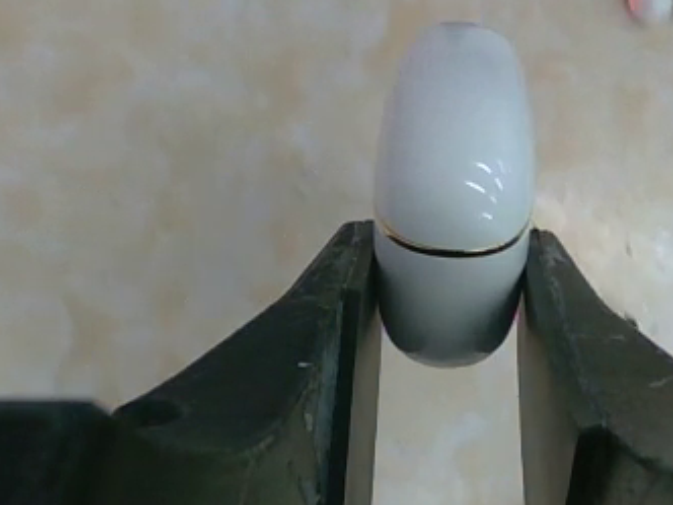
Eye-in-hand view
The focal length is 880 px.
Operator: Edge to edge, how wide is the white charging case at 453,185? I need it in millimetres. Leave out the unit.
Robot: 22
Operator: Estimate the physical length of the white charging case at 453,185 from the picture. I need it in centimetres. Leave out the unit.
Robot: 5.3
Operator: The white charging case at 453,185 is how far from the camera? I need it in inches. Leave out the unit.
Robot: 4.7
